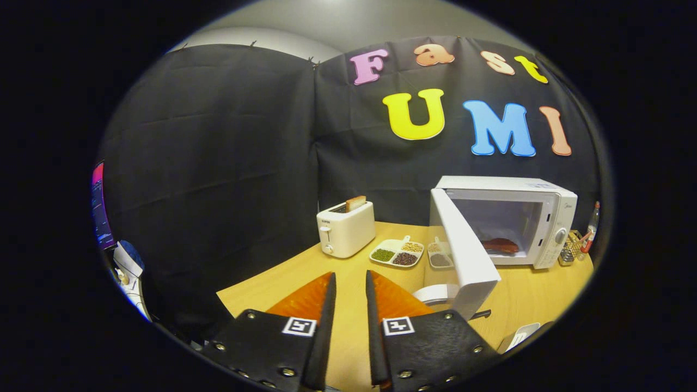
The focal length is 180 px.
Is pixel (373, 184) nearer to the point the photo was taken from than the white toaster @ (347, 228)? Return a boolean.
False
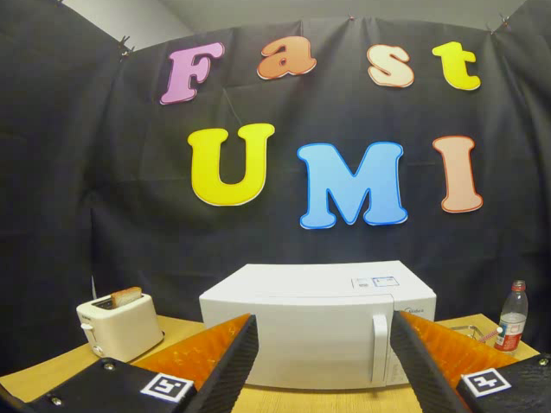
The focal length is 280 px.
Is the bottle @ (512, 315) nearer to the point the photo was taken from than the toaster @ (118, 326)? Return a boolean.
True
